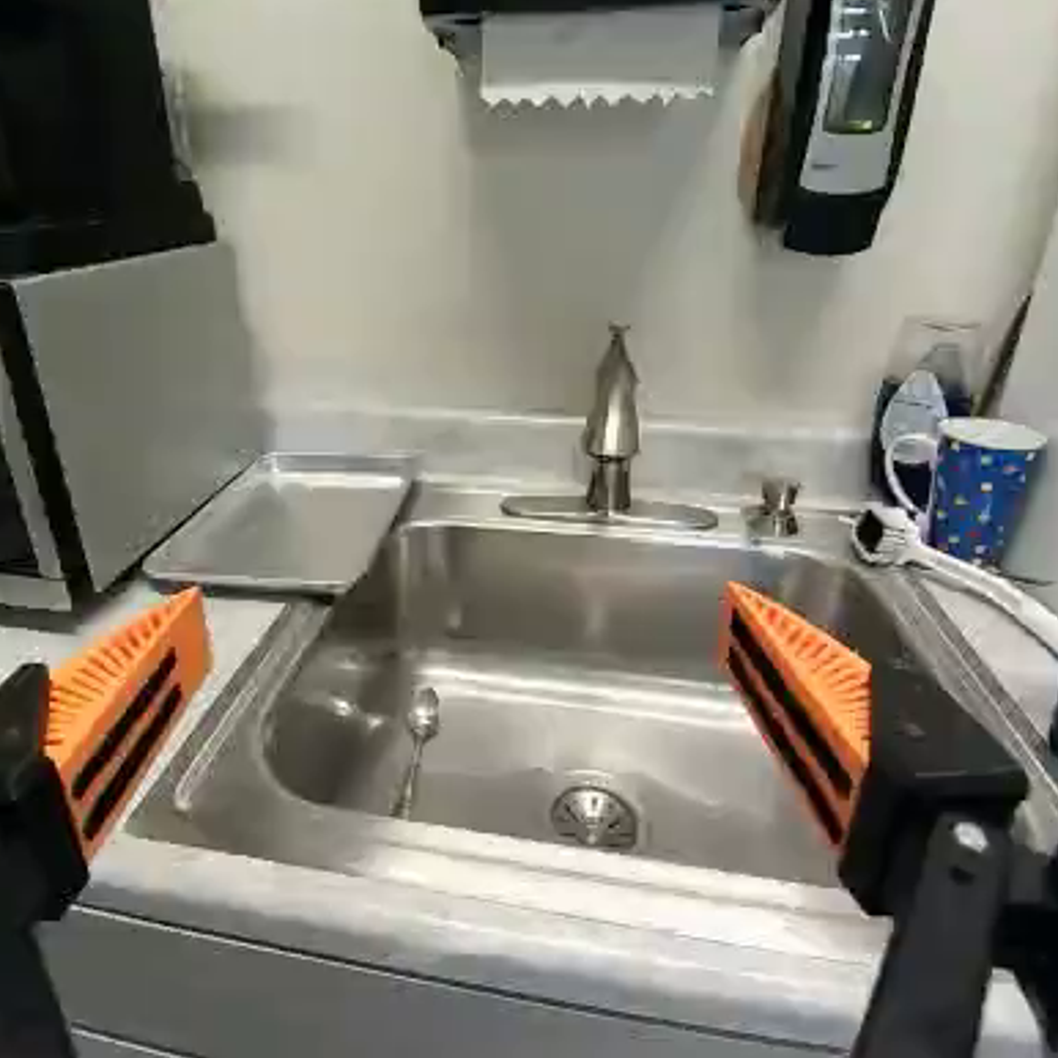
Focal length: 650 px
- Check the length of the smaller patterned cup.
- Roughly 0.148 metres at its longest.
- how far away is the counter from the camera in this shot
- Estimated at 0.351 metres.
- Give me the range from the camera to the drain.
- 0.677 metres or so.
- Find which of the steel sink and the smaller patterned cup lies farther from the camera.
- Looks like the steel sink.
